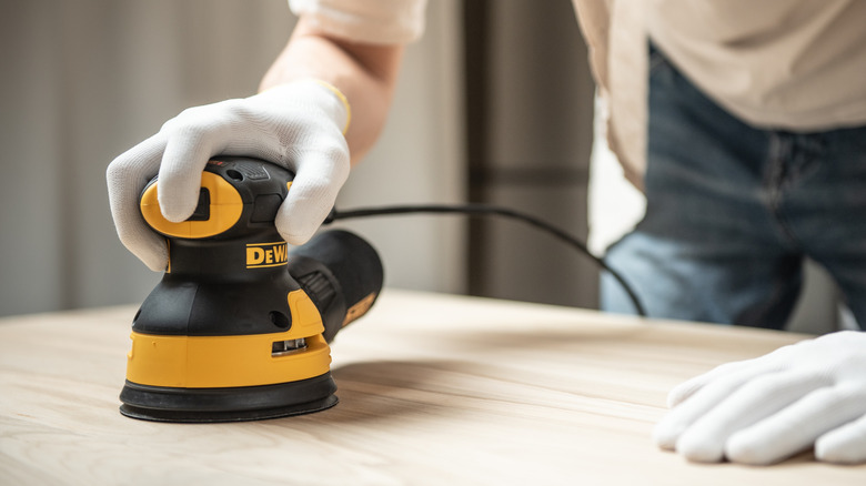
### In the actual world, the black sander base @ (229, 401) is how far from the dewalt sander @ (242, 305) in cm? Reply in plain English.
5.5 centimeters or so.

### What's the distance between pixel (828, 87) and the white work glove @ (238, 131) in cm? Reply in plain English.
58.4 centimeters

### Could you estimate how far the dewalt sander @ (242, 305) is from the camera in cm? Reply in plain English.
The depth is 68.5 centimeters.

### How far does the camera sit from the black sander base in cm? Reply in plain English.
About 68.2 centimeters from the camera.

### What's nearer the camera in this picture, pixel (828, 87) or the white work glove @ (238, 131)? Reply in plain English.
The white work glove @ (238, 131) is closer to the camera.

